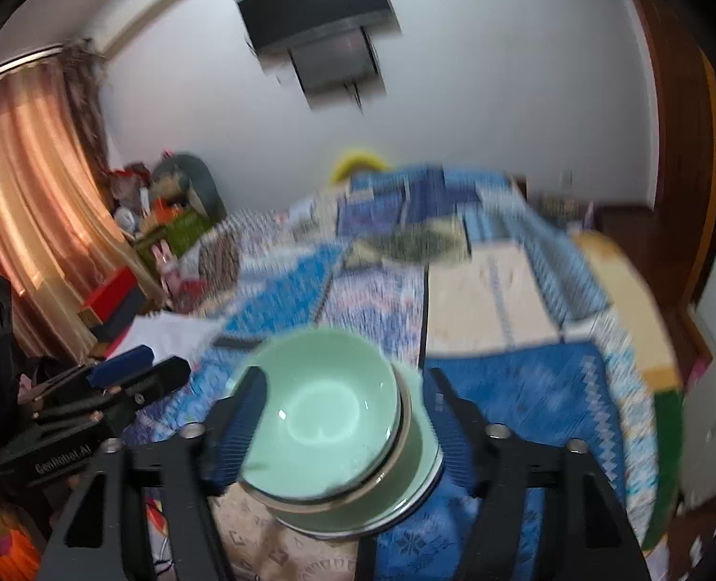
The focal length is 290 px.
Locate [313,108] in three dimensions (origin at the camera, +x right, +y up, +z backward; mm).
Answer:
(-225, 975, -1334)

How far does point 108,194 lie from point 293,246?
1737 millimetres

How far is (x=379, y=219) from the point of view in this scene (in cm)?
71.0

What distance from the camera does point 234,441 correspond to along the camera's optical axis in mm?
82

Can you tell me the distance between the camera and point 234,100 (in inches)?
51.25

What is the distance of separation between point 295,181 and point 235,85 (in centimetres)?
70.9

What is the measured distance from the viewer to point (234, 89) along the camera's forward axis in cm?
126.0

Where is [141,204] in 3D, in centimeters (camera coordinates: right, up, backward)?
(-134.5, 55.8, -140.5)

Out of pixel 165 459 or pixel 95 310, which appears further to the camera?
pixel 95 310

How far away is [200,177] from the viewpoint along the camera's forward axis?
148.9cm

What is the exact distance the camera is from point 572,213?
1125mm

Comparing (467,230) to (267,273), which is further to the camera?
(267,273)

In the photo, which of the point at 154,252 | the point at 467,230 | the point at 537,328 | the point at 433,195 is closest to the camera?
the point at 537,328

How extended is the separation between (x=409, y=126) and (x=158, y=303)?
148.5 centimetres

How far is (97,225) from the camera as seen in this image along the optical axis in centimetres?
120.5

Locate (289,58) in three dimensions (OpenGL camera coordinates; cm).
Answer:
(-33.9, 123.1, -115.1)

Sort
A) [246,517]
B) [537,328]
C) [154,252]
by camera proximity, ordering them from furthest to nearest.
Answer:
[154,252] → [537,328] → [246,517]

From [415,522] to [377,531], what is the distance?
0.101ft

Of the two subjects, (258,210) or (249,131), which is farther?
(258,210)

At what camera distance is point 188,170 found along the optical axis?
1.453 m

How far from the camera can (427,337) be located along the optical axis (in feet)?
1.117

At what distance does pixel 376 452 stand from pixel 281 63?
1.702m

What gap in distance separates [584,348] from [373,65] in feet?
4.730
